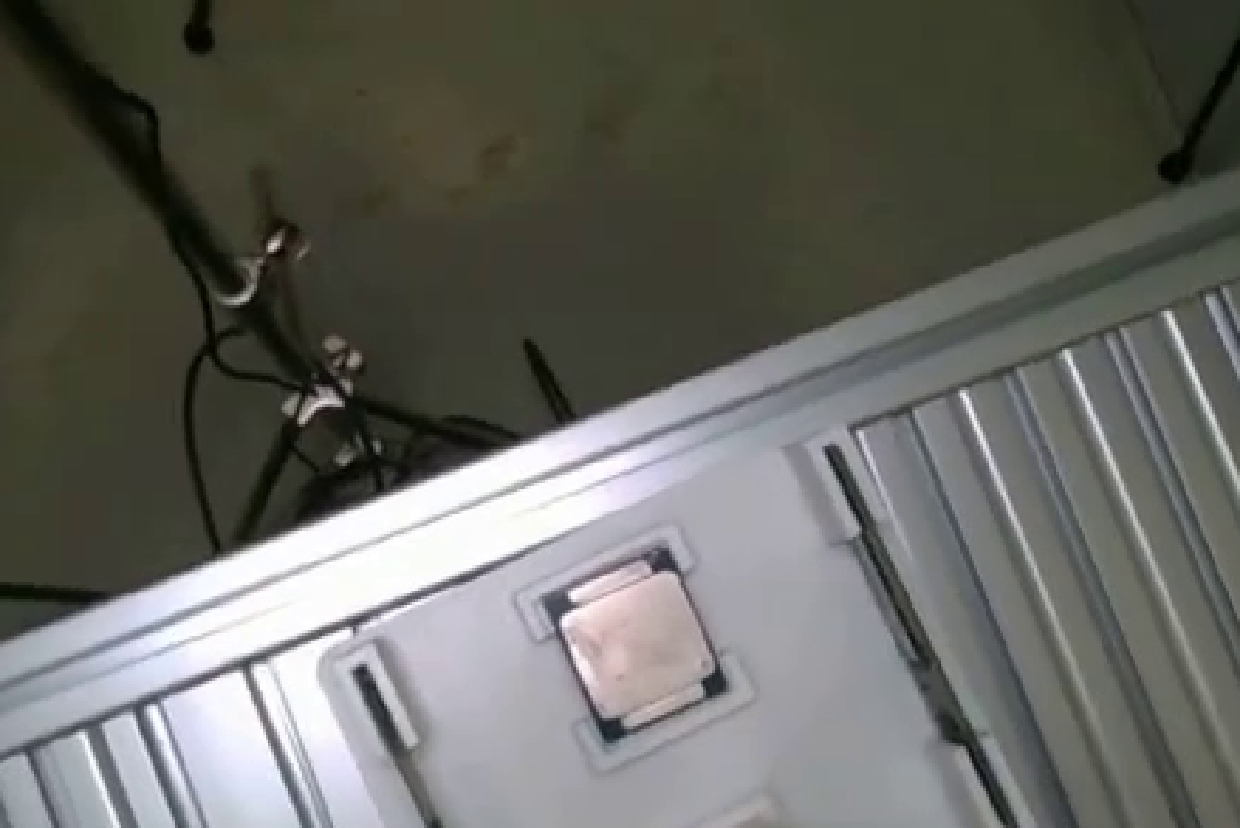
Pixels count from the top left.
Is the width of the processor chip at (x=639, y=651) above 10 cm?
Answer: no
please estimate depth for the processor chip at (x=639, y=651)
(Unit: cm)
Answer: 35.9 cm
